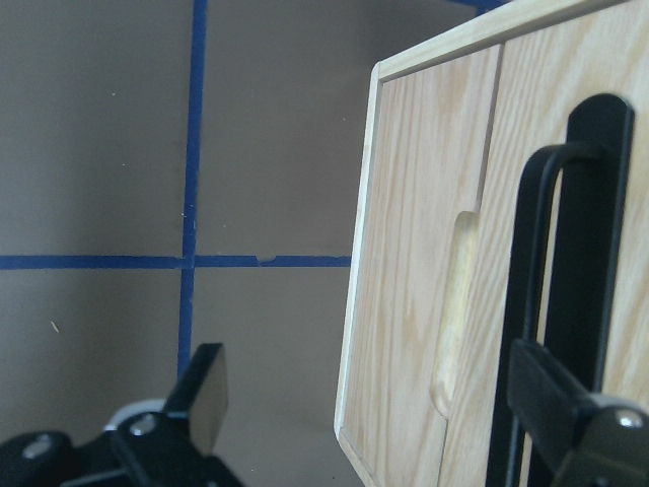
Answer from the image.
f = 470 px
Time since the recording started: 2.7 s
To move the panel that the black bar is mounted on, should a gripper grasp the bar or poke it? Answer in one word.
Grasp

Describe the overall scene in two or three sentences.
A pale piece with visible grain, a rounded slot and a black bar-shaped handle fills the right side of the view. Beside it is a grey-brown surface crossed by blue lines. Dark gripper fingers show at the bottom of the picture.

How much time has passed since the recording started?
2.7 seconds

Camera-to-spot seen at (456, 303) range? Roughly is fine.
11 inches, roughly.

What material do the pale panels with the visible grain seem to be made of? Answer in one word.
Wood

